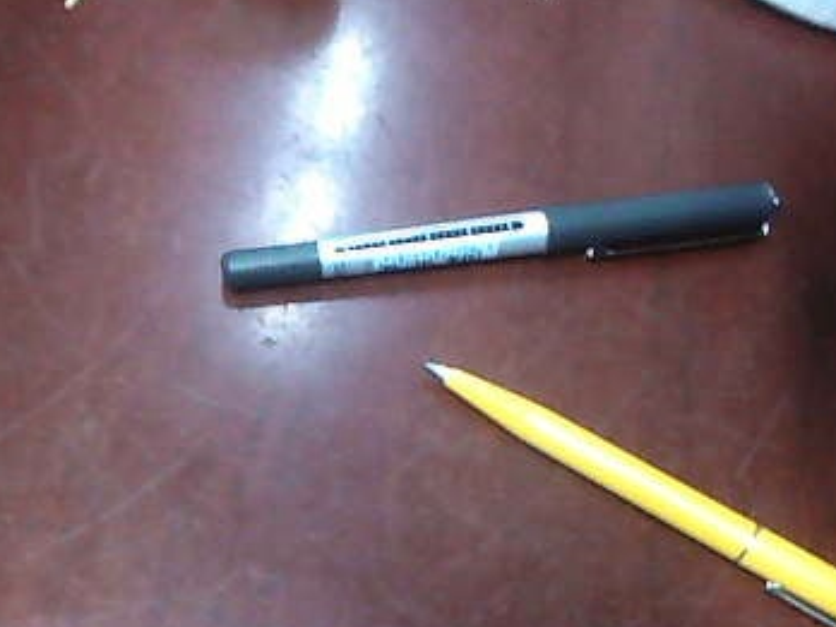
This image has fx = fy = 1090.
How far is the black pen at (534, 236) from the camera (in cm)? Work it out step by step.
Actual size: about 13.4 cm
Endpoints: (224, 273), (778, 208)
Apparent size = sqrt((778 - 224)^2 + (273 - 208)^2) = 558 px
Distance = focal length * actual size / apparent size = 1090 * 13.4 / 558 = 26.2 cm
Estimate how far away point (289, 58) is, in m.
0.30
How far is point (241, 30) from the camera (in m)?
0.30
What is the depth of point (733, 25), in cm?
30.3
